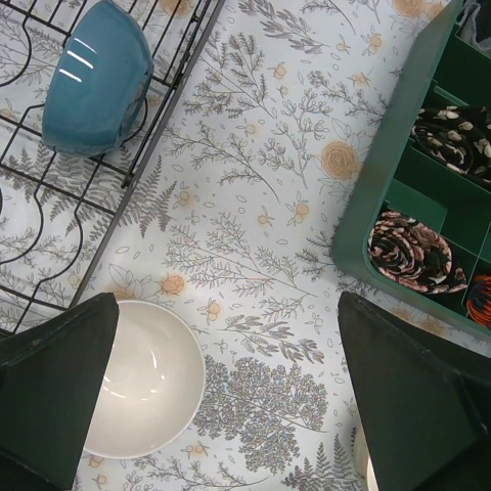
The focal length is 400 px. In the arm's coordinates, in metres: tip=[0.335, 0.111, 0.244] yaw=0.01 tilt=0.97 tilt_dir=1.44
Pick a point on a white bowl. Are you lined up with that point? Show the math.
White bowl: at (153, 381)
Going straight down, the gripper lands at: (182, 291)
Error right in the picture ≈ -0.025 m
Error up in the picture ≈ -0.079 m
Picture right, in the arm's axes = (cos(yaw), sin(yaw)) = (cos(0.01), sin(0.01)) = (1.000, 0.010)
Picture up, in the arm's axes = (-sin(yaw), cos(yaw)) = (-0.010, 1.000)
Move = error right * picture right + error up * picture up = -0.025 * (1.000, 0.010) + (-0.079) * (-0.010, 1.000) = (-0.024, -0.079) m
New position = tip + move = (0.335, 0.111) + (-0.024, -0.079) = (0.311, 0.032) m
Distance to move = sqrt((-0.024)^2 + (-0.079)^2) = 0.083 m
Lined up (within 0.02 m)? 0.083 >= 0.02, so no
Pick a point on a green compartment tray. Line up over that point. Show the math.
Green compartment tray: at (453, 76)
Going straight down, the gripper lands at: (182, 291)
Error right in the picture ≈ 0.274 m
Error up in the picture ≈ 0.220 m
Picture right, in the arm's axes = (cos(yaw), sin(yaw)) = (cos(0.01), sin(0.01)) = (1.000, 0.010)
Picture up, in the arm's axes = (-sin(yaw), cos(yaw)) = (-0.010, 1.000)
Move = error right * picture right + error up * picture up = 0.274 * (1.000, 0.010) + 0.220 * (-0.010, 1.000) = (0.272, 0.223) m
New position = tip + move = (0.335, 0.111) + (0.272, 0.223) = (0.607, 0.334) m
Distance to move = sqrt(0.272^2 + 0.223^2) = 0.352 m
Lined up before the move (within 0.02 m)? 0.352 >= 0.02, so no
